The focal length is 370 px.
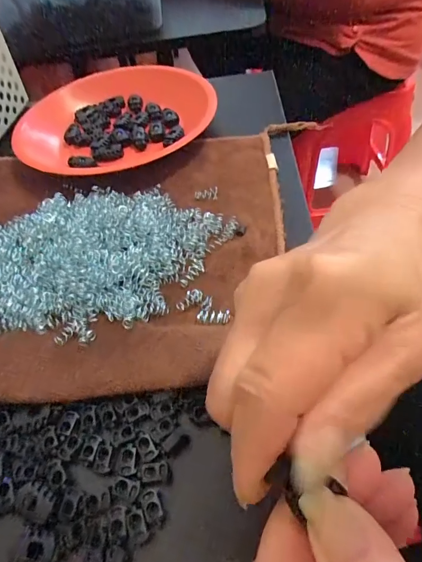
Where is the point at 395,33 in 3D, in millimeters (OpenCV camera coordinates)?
(367, -494, 745)

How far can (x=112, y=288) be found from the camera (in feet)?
0.808

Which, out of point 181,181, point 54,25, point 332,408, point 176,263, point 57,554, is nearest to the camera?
point 332,408

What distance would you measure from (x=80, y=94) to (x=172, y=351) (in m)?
0.333

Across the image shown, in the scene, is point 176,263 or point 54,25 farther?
point 54,25

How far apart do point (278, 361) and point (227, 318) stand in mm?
122

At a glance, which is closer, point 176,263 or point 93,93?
point 176,263

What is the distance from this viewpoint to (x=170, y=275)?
25.9cm

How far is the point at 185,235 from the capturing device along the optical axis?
0.279m

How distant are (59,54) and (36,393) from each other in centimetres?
56.5

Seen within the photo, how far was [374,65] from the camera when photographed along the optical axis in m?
0.775

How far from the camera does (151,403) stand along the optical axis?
209mm

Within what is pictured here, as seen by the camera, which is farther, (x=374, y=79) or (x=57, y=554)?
(x=374, y=79)

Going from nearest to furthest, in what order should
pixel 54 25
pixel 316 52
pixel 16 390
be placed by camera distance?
1. pixel 16 390
2. pixel 54 25
3. pixel 316 52

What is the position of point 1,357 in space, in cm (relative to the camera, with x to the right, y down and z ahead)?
(-12.6, 4.6, 22.5)

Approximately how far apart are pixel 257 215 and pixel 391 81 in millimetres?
744

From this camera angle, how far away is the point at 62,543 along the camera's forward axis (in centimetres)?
17.3

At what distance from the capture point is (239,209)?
0.295 meters

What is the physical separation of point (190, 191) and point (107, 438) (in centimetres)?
19.8

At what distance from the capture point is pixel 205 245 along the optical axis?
0.274 m

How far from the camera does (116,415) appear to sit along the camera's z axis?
0.680 ft

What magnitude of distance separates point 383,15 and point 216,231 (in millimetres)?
729

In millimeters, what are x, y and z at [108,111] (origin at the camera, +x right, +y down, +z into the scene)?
(-110, -183, 402)
